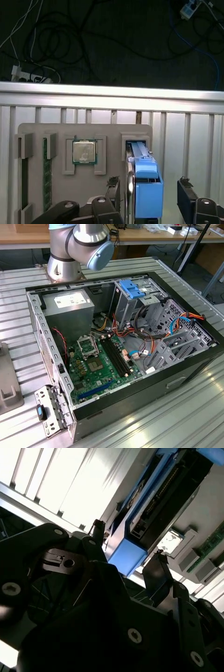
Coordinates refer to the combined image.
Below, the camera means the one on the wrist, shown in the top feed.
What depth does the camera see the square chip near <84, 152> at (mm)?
Roughly 272 mm from the viewpoint.
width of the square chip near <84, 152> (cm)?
Somewhere near 3.4 cm.
